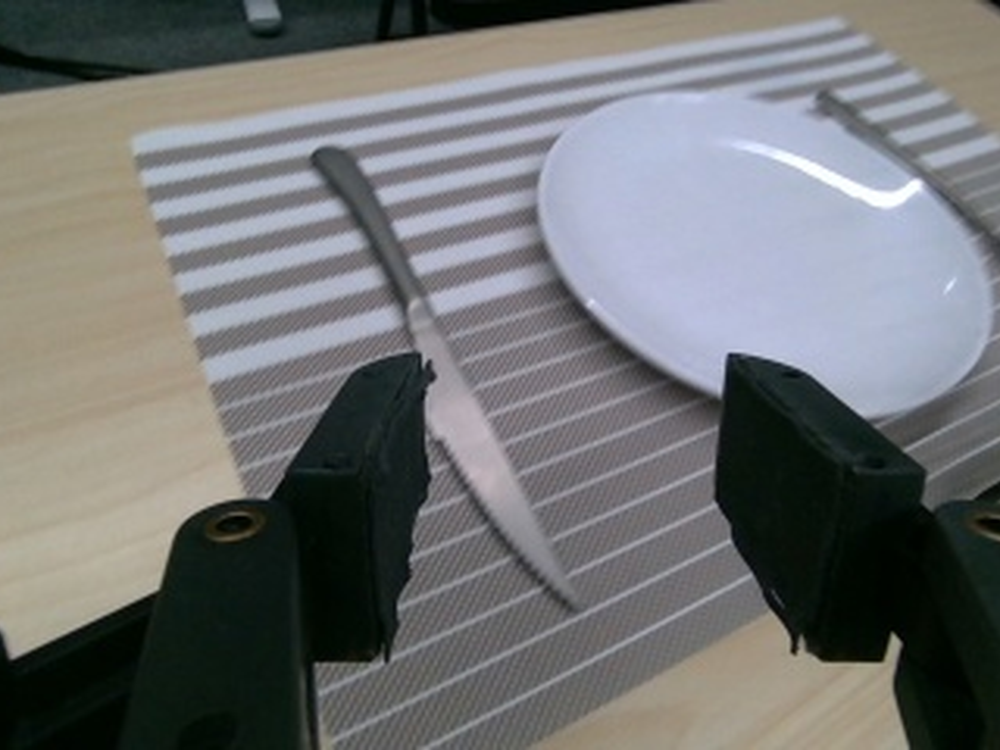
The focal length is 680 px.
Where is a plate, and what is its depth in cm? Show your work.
Pixel: (764, 242)
Opposite edges: (540, 201), (993, 308)
Span in pixels = sqrt((993 - 540)^2 + (308 - 201)^2) = 465 px
True span ≈ 19.8 cm
Depth = focal length * true span / span in pixels = 680 * 19.8 / 465 = 29.0 cm
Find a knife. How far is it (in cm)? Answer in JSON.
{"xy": [460, 423], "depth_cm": 24.2}
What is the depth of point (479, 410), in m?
0.246
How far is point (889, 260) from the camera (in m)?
0.313
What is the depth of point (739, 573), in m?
0.222
